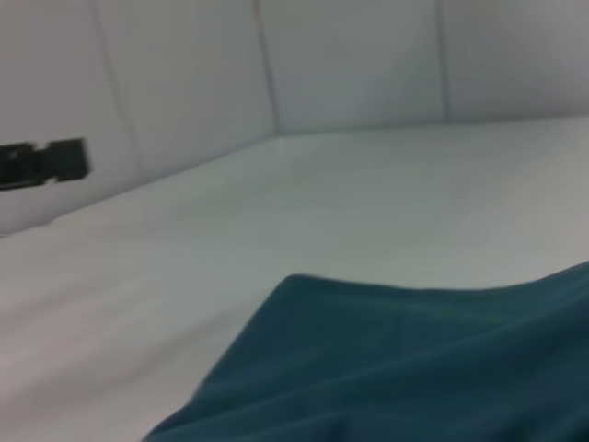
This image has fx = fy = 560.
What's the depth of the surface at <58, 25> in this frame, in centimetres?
85.6 cm.

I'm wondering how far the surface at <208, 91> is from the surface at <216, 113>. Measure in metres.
0.048 m.

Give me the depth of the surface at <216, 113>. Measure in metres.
1.143 m.

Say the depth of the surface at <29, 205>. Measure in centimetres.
82.9 cm.

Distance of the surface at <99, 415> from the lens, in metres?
0.306 m.

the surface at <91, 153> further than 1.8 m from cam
No.

